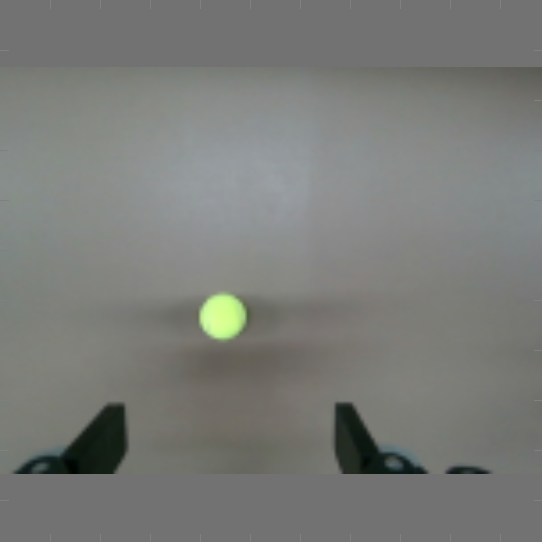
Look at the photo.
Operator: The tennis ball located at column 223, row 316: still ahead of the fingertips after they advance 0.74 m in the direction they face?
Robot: no
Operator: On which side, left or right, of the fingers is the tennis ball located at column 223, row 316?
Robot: left
